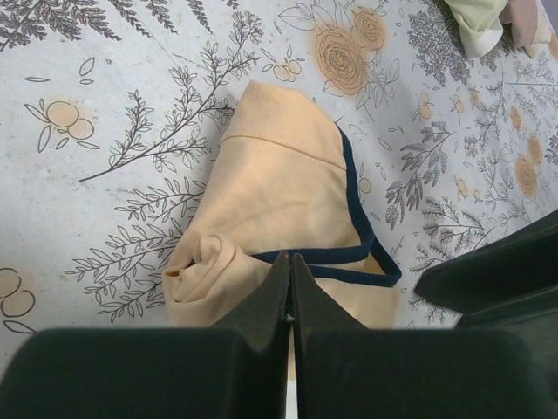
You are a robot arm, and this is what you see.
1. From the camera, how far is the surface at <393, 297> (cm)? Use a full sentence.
The camera is separated from the surface at <393, 297> by 20.6 cm.
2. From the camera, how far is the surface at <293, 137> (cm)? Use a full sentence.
The camera is separated from the surface at <293, 137> by 15.7 cm.
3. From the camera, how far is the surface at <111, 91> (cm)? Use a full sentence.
The camera is separated from the surface at <111, 91> by 14.9 cm.
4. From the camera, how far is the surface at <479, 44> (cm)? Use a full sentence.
The camera is separated from the surface at <479, 44> by 29.2 cm.
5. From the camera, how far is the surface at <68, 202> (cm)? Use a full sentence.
The camera is separated from the surface at <68, 202> by 13.4 cm.
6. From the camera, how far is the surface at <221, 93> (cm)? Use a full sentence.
The camera is separated from the surface at <221, 93> by 17.5 cm.
